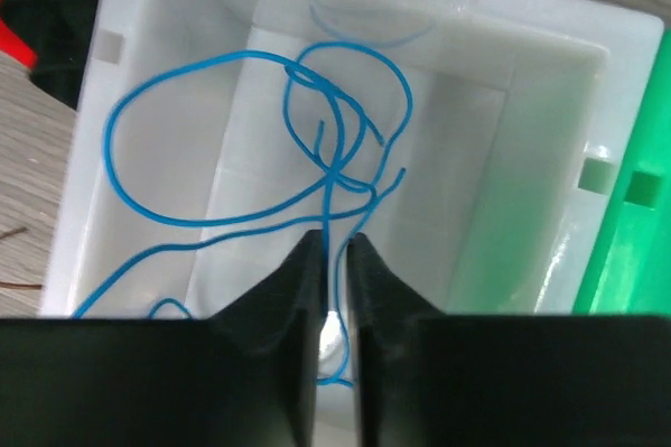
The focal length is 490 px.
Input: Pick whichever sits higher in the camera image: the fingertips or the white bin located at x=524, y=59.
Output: the white bin located at x=524, y=59
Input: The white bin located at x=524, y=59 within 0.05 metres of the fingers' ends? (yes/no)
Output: no
